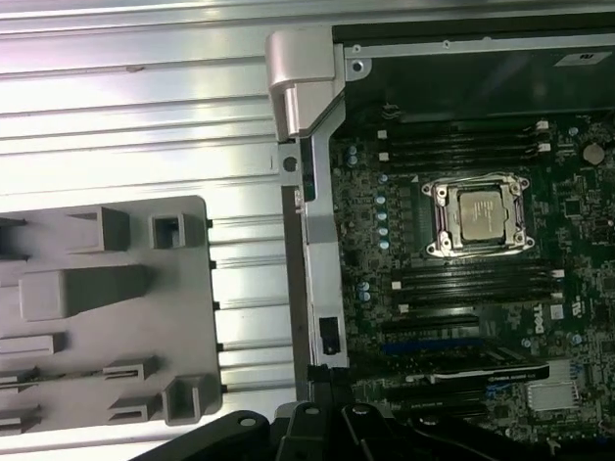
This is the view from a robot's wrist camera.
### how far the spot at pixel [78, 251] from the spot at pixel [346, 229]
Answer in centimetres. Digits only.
23.3

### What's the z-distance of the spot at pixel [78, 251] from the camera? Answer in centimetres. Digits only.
32.6

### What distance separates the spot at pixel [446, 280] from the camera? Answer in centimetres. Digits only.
35.8

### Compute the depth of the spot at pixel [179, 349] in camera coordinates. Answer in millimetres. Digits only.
361

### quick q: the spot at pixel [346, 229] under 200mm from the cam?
No

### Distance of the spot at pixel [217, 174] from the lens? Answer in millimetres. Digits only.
377

